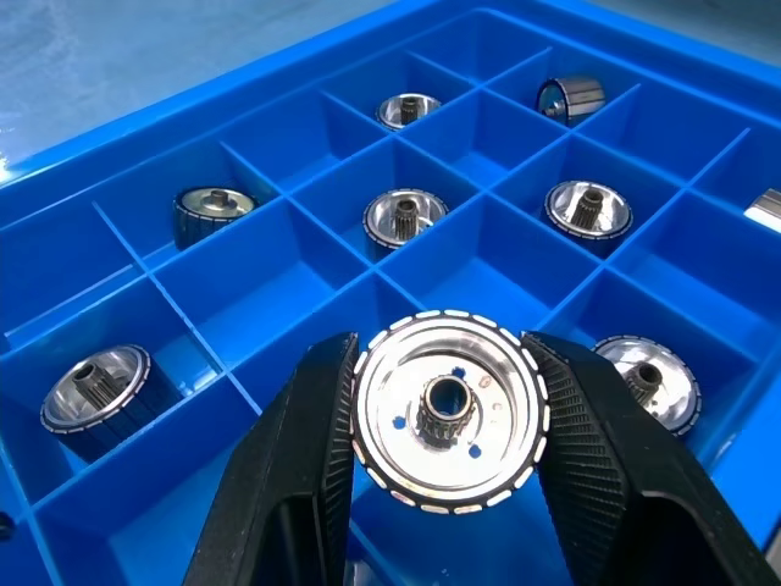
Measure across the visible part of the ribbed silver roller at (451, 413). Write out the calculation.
True size ≈ 3.6 cm
Edges: (451, 310), (451, 512)
Apparent size = 512 - 310 = 202 px
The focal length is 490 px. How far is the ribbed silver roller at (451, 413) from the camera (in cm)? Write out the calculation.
Distance from the camera = focal length × true size / apparent size = 490 × 3.6 / 202 = 8.7 cm
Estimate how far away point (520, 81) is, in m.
0.22
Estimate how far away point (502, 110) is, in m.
0.21
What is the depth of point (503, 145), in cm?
22.1
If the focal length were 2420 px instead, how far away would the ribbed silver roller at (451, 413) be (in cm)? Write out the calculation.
Distance from the camera = focal length × true size / apparent size = 2420 × 3.6 / 202 = 43.1 cm
